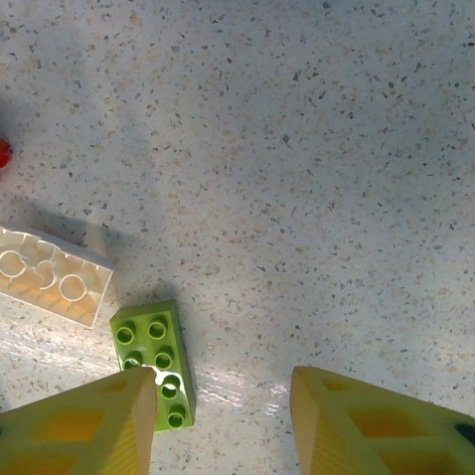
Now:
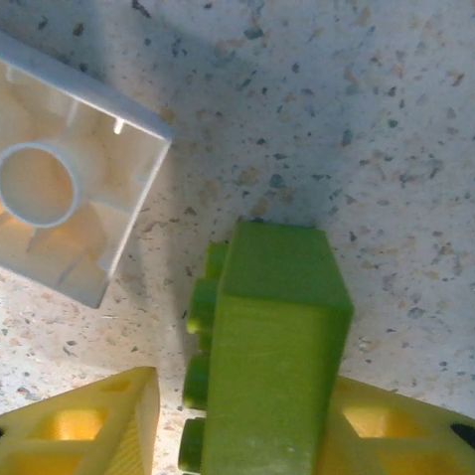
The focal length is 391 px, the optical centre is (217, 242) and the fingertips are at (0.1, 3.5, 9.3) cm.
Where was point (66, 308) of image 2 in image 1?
[81, 328]
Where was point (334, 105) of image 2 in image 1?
[176, 250]
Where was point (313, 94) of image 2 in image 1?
[167, 248]
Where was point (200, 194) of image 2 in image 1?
[131, 287]
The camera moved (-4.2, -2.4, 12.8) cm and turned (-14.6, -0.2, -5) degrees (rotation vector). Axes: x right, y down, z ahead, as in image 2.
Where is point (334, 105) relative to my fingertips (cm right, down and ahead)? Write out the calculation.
Match in image 1: (176, 250)
Lens distortion: small
With the camera's turn undone = (176, 250) rotated by (14.6, 0.2, 5) degrees = (180, 145)
Disparity in x = 180 - 334 = -154 px
Pixels from centre = 180 - 217 = -37 px
Depth = (focal length * move right - pixels from centre * move ahead) / disparity = (391 * (-4.2) - (-37) * 12.8) / (-154) = (-1642.2 - (-473.6)) / (-154) = -1168.6 / (-154) = 7.6 cm
Right of the camera = (x - centre x) * depth / focal length = (334 - 217) * 7.6 / 391 = 2.3 cm
Down from the camera = (y - centre y) * depth / focal length = (105 - 242) * 7.6 / 391 = -2.7 cm
From the fingertips = (right, down, depth) - fingertips = (2.3, -2.7, 7.6) - (0.1, 3.5, 9.3) = (2.2, -6.2, -1.7) cm
Is that point where the fingertips would close? no
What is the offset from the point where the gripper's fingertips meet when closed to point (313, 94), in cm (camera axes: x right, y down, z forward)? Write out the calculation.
Match in image 1: (167, 248)
Lens distortion: small
With the camera's turn undone = (167, 248) rotated by (14.6, 0.2, 5) degrees = (171, 142)
Disparity in x = 171 - 313 = -142 px
Pixels from centre = 171 - 217 = -46 px
Depth = (focal length * move right - pixels from centre * move ahead) / disparity = (391 * (-4.2) - (-46) * 12.8) / (-142) = (-1642.2 - (-588.8)) / (-142) = -1053.4 / (-142) = 7.4 cm
Right of the camera = (x - centre x) * depth / focal length = (313 - 217) * 7.4 / 391 = 1.8 cm
Down from the camera = (y - centre y) * depth / focal length = (94 - 242) * 7.4 / 391 = -2.8 cm
From the fingertips = (right, down, depth) - fingertips = (1.8, -2.8, 7.4) - (0.1, 3.5, 9.3) = (1.7, -6.3, -1.9) cm
Is that point where the fingertips would close? no
